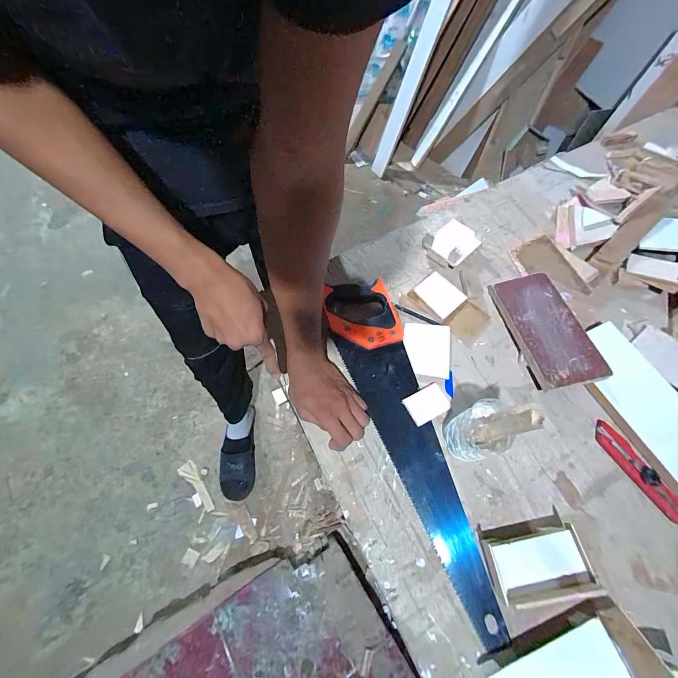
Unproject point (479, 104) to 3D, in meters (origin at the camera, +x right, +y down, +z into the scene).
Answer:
(0.642, -1.075, 1.470)

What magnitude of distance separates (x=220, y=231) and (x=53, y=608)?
1175 millimetres

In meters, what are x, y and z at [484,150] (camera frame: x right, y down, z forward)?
(0.694, -0.894, 1.524)

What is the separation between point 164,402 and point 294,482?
57.1 centimetres

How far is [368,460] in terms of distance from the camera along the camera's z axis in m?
0.458

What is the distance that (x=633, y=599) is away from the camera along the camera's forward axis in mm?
379

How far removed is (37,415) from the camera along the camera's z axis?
1166 mm

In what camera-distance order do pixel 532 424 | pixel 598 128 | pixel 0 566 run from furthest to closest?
pixel 598 128 > pixel 0 566 > pixel 532 424

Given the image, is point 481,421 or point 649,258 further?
point 649,258

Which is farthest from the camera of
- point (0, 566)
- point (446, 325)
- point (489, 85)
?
point (489, 85)

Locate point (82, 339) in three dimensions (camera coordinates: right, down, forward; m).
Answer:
(-1.037, 0.003, 1.296)

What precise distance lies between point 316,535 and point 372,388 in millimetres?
712

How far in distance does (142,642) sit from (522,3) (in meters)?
2.428

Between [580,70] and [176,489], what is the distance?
7.367 feet

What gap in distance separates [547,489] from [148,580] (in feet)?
3.626

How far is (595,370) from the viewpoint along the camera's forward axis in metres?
0.449

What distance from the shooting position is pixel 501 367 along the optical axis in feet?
1.675

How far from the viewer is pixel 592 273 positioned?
54.1cm

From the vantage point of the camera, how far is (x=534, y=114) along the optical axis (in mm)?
1344

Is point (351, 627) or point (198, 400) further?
point (198, 400)

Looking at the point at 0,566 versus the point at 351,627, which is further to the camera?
the point at 0,566

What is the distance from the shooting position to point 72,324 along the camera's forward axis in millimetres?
1323

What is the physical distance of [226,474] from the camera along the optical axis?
106.2cm
